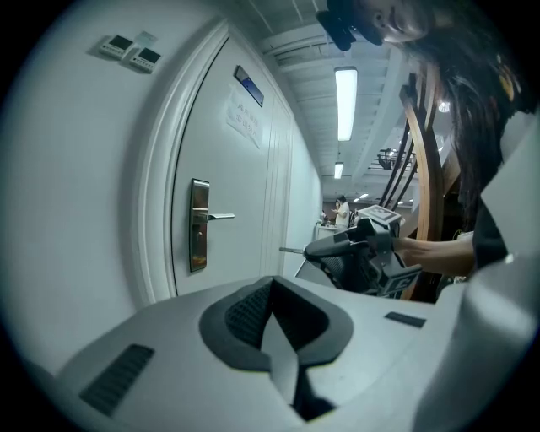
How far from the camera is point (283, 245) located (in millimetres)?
1152

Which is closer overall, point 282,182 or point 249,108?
point 249,108

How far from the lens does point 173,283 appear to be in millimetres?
327

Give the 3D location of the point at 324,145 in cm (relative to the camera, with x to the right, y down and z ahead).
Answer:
(113.1, -148.1, 239.1)

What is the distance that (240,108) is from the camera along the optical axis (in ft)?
1.71

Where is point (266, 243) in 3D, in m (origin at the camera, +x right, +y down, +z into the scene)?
(-0.034, 0.200, 0.883)

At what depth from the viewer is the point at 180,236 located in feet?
1.17

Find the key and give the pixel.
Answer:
(291, 250)

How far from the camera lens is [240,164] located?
581 millimetres

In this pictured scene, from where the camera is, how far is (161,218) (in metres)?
0.29

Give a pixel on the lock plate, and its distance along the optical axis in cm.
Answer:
(200, 224), 41.1 cm

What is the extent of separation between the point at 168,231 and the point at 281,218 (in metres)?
0.87

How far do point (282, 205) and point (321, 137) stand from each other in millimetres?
1954

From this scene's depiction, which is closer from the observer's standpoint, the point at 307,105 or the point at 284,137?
the point at 284,137

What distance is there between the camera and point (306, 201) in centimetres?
203.7

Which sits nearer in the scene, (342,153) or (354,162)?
(342,153)

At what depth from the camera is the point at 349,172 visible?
3570 mm

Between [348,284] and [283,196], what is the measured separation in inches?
37.41

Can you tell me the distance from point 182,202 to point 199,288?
33.3 cm
